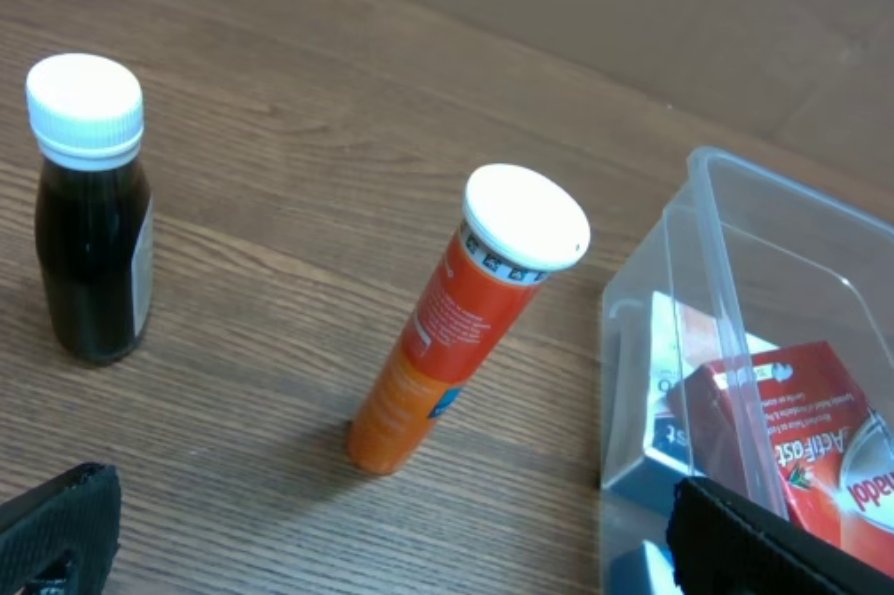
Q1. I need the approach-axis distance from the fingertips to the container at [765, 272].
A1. 22.7 centimeters

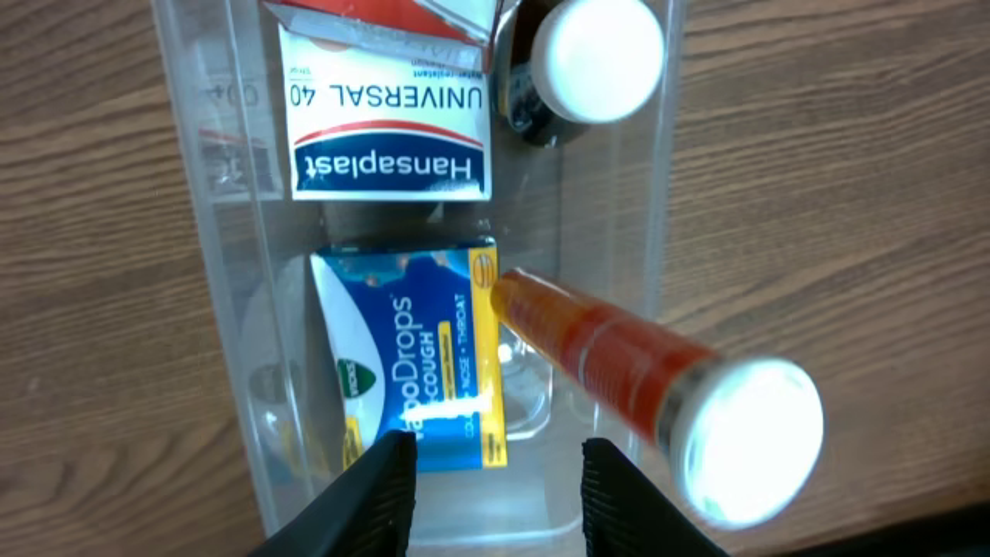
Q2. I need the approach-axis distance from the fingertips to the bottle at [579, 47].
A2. 5.8 centimeters

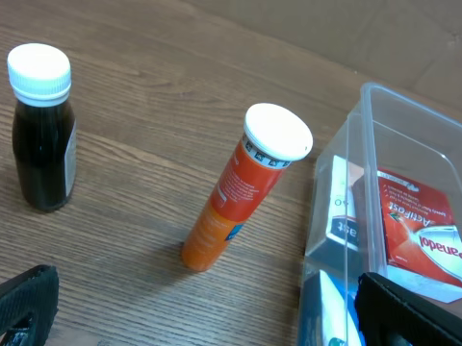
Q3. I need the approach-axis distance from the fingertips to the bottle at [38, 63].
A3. 9.5 centimeters

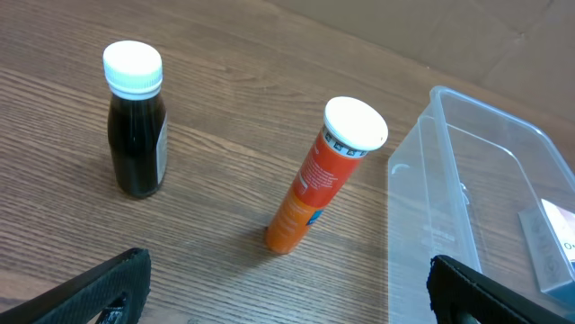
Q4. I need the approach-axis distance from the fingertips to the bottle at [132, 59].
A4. 9.6 centimeters

